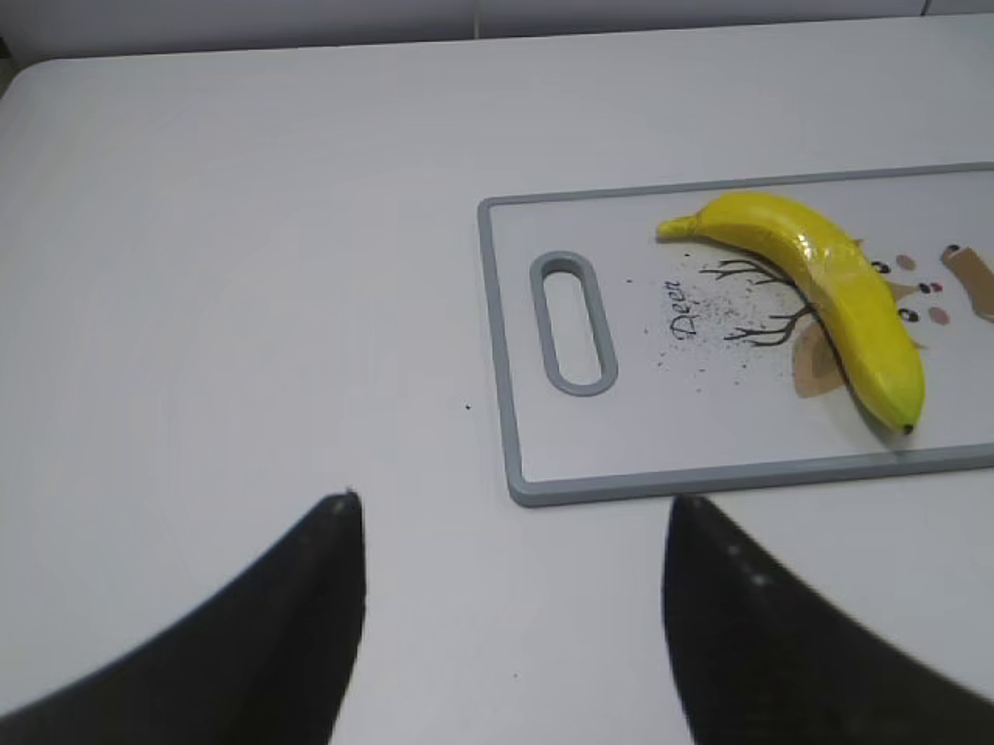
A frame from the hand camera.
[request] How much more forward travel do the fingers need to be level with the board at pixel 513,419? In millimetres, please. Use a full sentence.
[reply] The board at pixel 513,419 lies ahead of the gripper tips, along the gripper axis, by 264 millimetres.
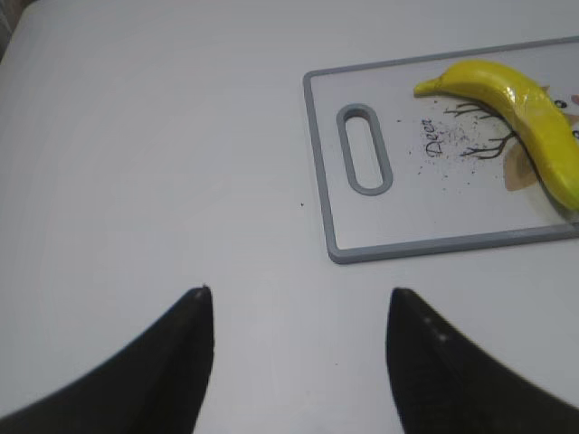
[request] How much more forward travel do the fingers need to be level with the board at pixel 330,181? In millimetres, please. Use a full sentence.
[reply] The board at pixel 330,181 lies ahead of the gripper tips, along the gripper axis, by 288 millimetres.
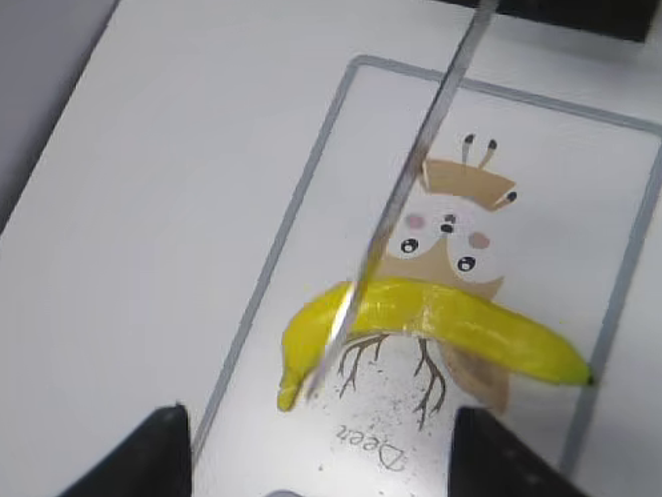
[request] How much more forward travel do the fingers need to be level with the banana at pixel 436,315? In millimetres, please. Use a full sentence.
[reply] The banana at pixel 436,315 lies ahead of the gripper tips, along the gripper axis, by 252 millimetres.
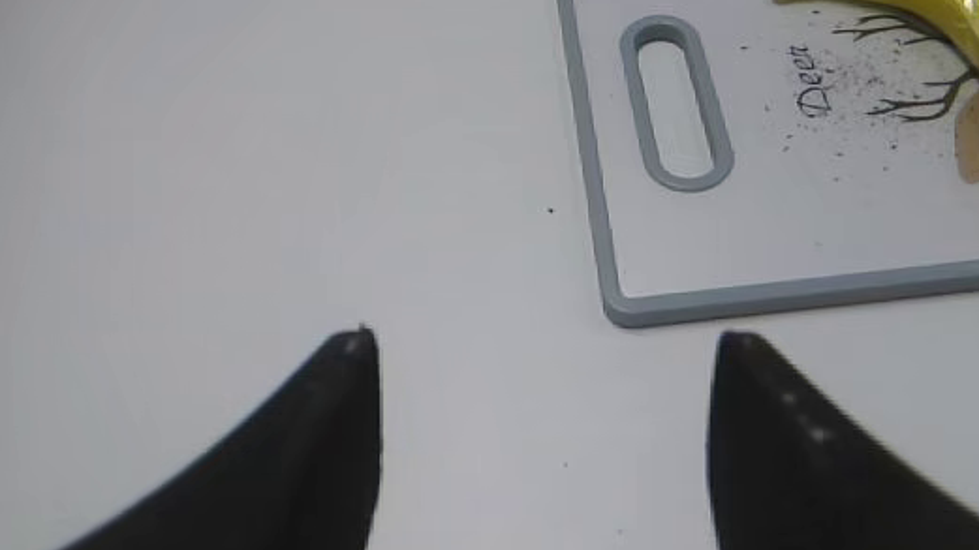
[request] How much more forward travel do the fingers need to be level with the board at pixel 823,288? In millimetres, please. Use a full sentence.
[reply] The board at pixel 823,288 lies ahead of the gripper tips, along the gripper axis, by 228 millimetres.
